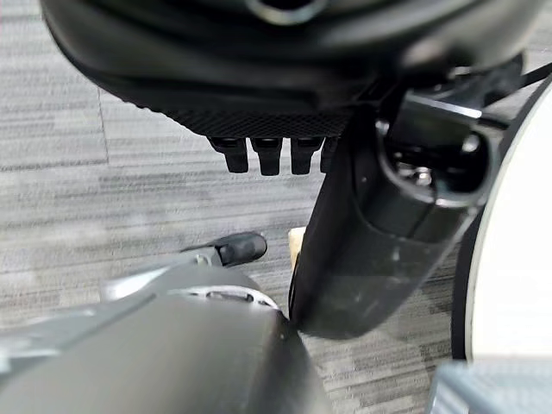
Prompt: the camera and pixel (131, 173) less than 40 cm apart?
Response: no

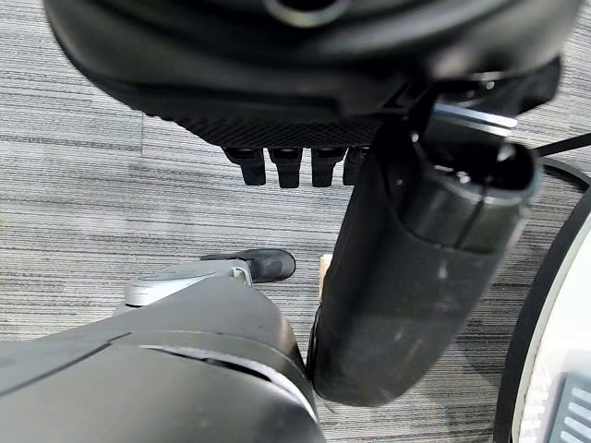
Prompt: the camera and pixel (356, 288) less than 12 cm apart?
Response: yes

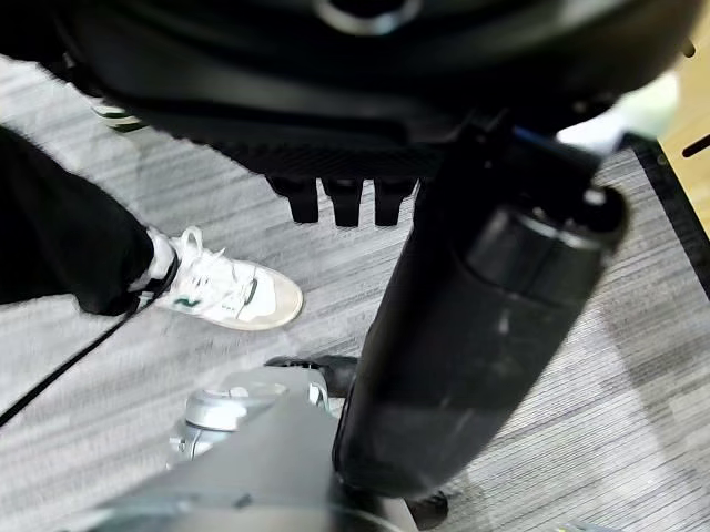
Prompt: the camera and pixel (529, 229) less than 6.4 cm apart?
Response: yes

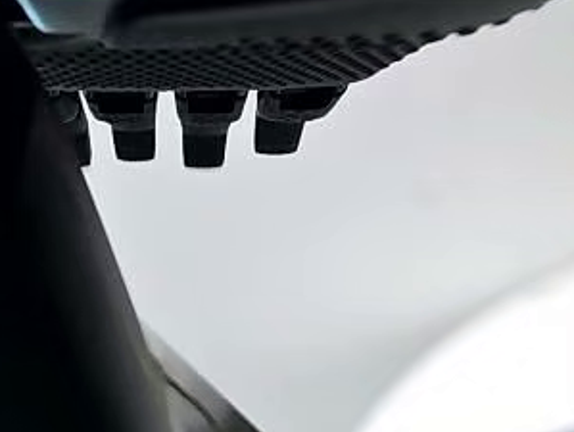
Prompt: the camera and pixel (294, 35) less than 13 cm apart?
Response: yes

